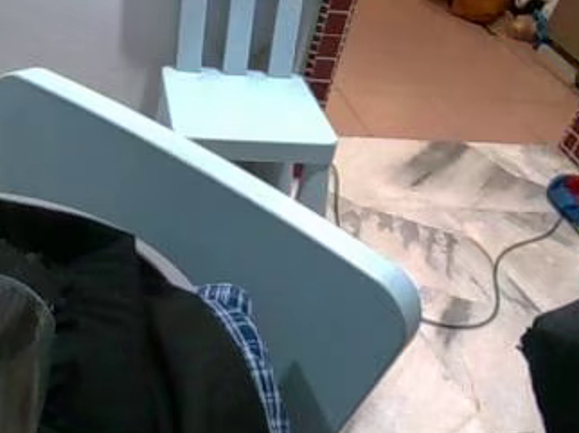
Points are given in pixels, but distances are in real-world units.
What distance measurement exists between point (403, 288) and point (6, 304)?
36.6 centimetres

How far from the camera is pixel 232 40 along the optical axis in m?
1.423

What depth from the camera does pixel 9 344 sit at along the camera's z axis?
0.080 metres

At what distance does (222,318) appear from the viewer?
1.344ft

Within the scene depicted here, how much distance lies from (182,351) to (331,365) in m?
0.120

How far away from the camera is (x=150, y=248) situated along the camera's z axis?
46.3 centimetres

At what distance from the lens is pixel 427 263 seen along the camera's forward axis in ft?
5.240

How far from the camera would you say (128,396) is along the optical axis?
33.5 centimetres

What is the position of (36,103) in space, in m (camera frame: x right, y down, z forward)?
(-0.185, -0.082, 0.532)

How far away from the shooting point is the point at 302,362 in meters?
0.469

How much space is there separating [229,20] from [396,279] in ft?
3.504

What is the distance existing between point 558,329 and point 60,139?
1.591 feet

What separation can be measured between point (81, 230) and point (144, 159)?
0.066 meters

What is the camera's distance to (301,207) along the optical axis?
0.464 metres

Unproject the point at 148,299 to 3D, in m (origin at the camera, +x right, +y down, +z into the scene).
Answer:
(-0.079, 0.047, 0.403)

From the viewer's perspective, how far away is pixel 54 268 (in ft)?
1.348

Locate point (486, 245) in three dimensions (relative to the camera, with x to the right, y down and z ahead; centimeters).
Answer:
(44.2, 7.0, 170.9)

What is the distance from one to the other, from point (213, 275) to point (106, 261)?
0.083 m
